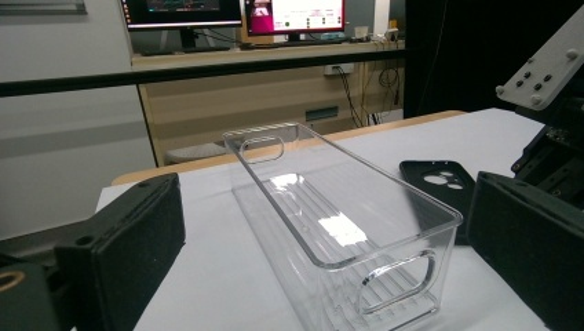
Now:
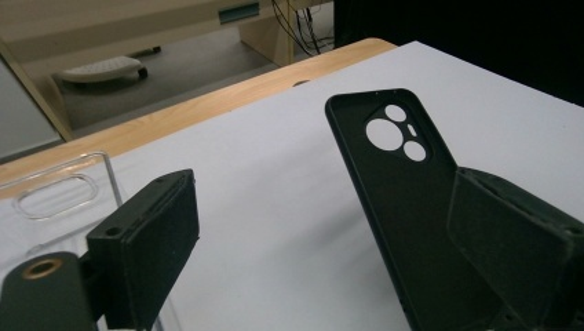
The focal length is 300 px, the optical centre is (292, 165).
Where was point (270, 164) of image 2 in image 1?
[393, 160]
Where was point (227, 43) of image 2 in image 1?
hidden
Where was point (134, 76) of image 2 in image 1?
hidden
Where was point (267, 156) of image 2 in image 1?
[389, 157]
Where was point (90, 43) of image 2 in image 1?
[208, 128]
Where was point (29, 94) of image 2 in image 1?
[157, 163]
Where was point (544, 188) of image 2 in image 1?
out of view
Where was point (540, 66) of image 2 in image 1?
out of view
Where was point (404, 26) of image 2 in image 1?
hidden
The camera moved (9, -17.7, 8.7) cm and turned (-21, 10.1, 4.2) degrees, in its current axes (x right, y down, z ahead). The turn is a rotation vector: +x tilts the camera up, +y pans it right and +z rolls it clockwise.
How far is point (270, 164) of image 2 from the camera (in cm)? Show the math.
Match in image 1: (393, 160)
Lens distortion: small
Without the rotation = (393, 160) rotated by (21, -10.1, -4.2) degrees = (337, 41)
Parallax in y = 41 − 164 = -123 px
Pixels from centre = 41 − 165 = -124 px
Depth = (focal length × move down − pixels from centre × move ahead) / parallax = (300 × (-17.7) − (-124) × 8.7) / (-123) = (-5310 − (-1078.8)) / (-123) = -4231.2 / (-123) = 34.4 cm
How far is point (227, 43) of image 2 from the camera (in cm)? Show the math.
Match in image 1: hidden, so can't triangulate
Estimated depth ≈ 207.1 cm
